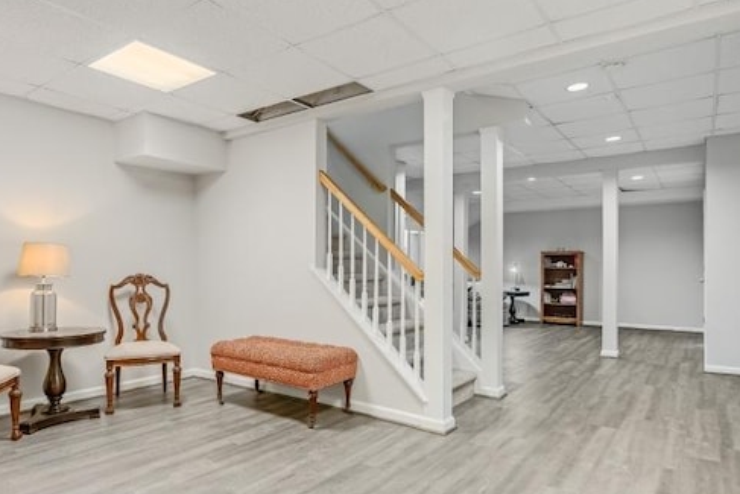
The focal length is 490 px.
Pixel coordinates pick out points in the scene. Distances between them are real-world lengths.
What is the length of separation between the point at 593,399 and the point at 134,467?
13.1 feet

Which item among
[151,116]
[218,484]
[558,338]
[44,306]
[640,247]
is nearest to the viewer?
[218,484]

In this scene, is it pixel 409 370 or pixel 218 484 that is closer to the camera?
pixel 218 484

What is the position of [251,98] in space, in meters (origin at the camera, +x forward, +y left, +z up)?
(4.00, 0.97, 1.21)

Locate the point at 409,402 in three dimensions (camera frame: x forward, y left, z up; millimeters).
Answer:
(3720, -295, -1183)

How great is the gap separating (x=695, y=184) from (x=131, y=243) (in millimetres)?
9002

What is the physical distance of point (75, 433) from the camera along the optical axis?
328 centimetres

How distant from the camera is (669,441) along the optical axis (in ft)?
11.6

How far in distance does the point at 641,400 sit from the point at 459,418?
6.36ft

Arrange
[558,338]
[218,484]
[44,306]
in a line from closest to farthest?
[218,484] < [44,306] < [558,338]

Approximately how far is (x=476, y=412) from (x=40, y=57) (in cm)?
416

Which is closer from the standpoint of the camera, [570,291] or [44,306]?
[44,306]

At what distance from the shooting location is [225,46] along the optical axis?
3.06 metres

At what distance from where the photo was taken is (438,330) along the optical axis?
364cm

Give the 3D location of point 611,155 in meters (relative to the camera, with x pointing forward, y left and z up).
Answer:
(7.04, -3.27, 1.23)

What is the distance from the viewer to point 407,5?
2.67 m

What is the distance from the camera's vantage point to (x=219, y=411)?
3934 millimetres

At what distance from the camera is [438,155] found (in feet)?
12.2

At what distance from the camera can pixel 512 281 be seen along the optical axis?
12.2 meters

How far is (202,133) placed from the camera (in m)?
4.78

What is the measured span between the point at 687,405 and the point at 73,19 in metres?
5.52

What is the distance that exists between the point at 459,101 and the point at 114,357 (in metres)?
3.88

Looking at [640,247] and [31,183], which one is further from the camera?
[640,247]
